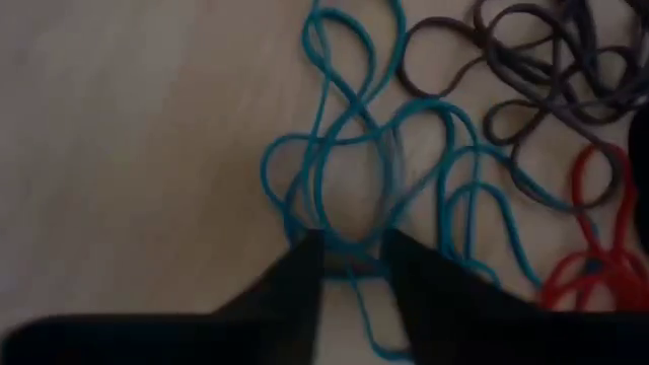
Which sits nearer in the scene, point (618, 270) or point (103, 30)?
point (103, 30)

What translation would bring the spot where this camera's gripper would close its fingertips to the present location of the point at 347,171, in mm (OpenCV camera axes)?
(-3, -24, 6)

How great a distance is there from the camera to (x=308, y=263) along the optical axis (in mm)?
79

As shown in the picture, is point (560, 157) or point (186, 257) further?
point (560, 157)

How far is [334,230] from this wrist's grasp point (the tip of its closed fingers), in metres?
0.01

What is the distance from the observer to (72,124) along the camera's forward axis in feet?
0.33

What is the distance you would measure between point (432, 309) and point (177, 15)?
0.11 meters

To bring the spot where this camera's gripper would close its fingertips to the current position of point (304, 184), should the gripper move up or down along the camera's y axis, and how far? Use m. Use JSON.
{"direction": "up", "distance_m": 0.020}

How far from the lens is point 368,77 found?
117 mm

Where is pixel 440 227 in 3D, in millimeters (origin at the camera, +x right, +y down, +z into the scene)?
(42, 16, 121)

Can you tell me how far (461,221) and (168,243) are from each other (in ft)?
0.34

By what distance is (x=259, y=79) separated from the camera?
0.362 feet

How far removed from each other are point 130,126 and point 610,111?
0.18 meters

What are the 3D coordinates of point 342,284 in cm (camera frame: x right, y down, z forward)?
(0.6, 3.5, 11.6)

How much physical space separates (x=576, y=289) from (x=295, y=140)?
12.7cm

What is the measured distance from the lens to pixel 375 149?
0.12m

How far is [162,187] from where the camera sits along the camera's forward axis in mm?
105

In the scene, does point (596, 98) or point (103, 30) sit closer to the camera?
point (103, 30)

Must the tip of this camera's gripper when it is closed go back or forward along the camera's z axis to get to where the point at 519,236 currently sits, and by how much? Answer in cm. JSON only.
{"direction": "forward", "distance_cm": 1.8}

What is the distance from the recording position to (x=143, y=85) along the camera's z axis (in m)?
0.10

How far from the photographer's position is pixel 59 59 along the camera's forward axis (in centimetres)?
10.0

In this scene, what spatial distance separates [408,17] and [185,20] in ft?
0.25

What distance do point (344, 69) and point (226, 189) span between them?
0.190 ft

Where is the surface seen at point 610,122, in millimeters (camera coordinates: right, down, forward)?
(116, -26, 132)

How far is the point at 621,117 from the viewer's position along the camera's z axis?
133mm
